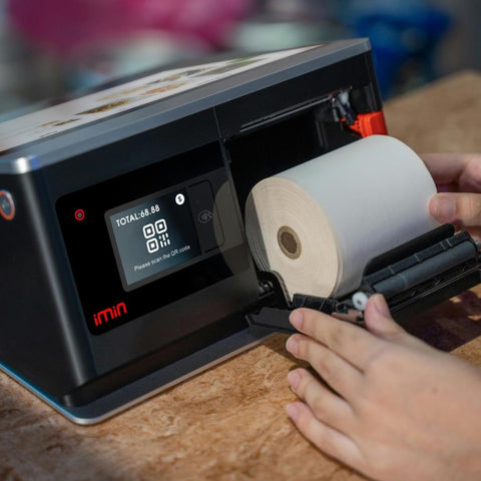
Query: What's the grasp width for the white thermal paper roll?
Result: 0.076 meters
